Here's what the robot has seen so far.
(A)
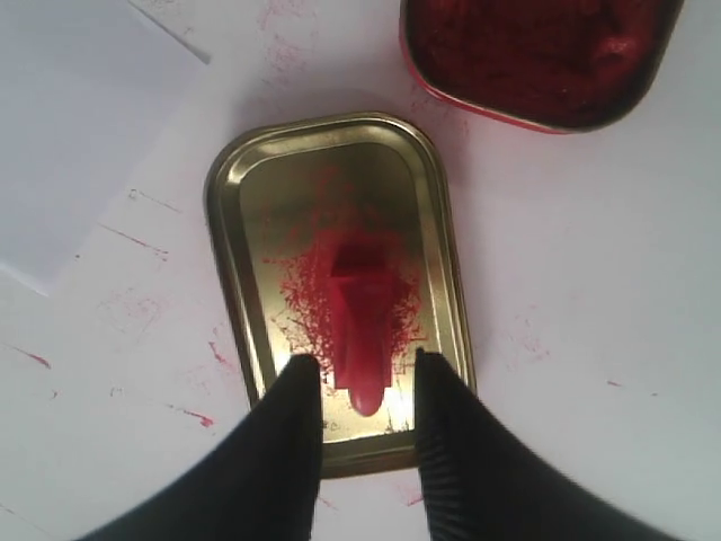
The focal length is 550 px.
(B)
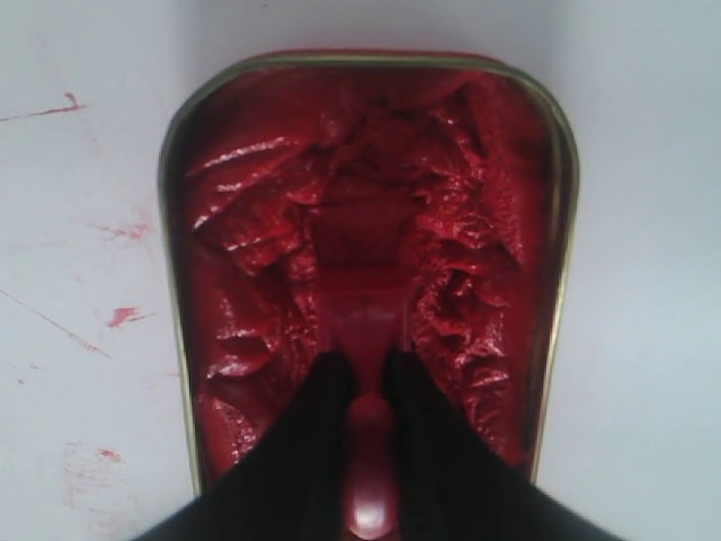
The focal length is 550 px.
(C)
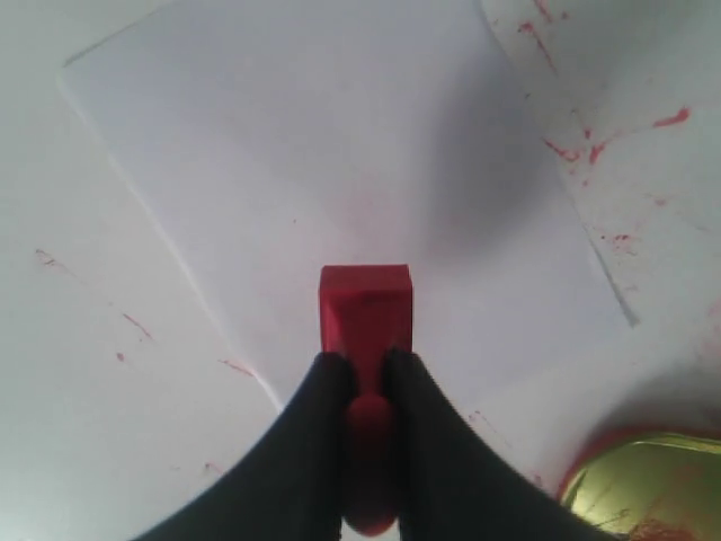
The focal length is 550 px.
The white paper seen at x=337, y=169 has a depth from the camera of 15.4 cm.
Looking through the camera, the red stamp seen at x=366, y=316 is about 11.5 cm away.
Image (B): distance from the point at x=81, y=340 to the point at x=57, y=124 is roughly 6.1 cm
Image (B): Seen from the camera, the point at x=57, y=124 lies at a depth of 14.1 cm.
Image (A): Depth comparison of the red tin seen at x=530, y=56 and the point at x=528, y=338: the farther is the point at x=528, y=338.
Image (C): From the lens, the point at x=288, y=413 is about 9.1 cm away.
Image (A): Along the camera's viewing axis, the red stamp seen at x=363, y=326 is 17.9 cm out.
